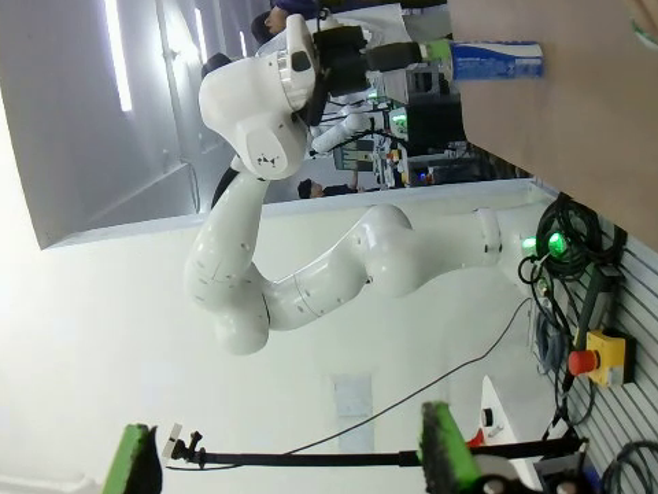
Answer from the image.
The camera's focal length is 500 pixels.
nearer to lens (the surface at <468, 74> / the surface at <380, 36>) = surface at <468, 74>
the surface at <635, 72> z-depth (cm) = 38.1
the surface at <620, 235> distance to camera (cm) = 67.3
the surface at <640, 220> range from camera (cm) = 41.7
the surface at <67, 80> observed depth (cm) = 220.9
real distance the surface at <67, 80> to the surface at <380, 36> (cm) = 159.1
the surface at <56, 297> depth value (cm) = 197.0
